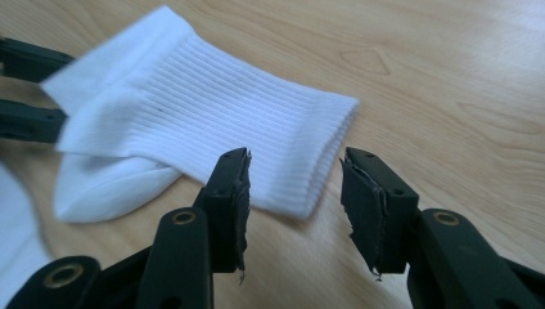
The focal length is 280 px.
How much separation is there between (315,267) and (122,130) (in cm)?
12.1

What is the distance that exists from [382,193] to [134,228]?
12.6 cm

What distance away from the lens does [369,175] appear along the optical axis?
8.0 cm

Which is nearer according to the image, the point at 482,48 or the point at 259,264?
the point at 259,264

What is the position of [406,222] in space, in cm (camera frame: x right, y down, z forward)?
(3.4, 1.7, 7.1)

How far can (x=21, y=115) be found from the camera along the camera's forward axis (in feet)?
0.47

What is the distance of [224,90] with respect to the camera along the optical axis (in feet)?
0.53

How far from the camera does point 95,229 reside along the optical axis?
14.8cm

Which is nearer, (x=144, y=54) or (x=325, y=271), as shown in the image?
(x=325, y=271)

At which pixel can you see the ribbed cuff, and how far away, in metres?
(289, 140), 0.143 metres

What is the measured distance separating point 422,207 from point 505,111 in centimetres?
6.7

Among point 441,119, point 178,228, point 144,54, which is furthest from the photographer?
point 144,54

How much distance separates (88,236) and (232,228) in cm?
11.7

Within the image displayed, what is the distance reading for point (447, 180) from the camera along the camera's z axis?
0.13 metres

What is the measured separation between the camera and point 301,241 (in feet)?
0.42

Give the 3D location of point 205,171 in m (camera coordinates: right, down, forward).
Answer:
(-0.032, 0.008, 0.134)

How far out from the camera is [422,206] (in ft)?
0.41

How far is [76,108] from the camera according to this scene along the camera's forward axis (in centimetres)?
15.1
